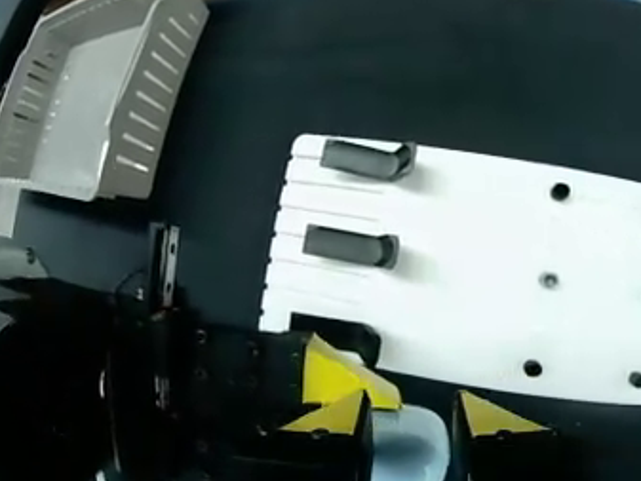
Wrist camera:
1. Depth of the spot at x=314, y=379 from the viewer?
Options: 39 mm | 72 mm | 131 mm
131 mm
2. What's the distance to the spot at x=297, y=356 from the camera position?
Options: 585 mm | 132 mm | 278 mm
132 mm
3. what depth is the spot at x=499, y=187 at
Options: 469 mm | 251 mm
251 mm
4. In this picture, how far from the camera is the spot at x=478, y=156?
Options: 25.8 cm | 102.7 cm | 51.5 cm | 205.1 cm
25.8 cm
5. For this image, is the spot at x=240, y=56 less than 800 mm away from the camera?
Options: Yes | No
Yes
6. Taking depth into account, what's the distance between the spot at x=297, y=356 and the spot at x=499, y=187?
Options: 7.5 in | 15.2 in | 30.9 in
7.5 in
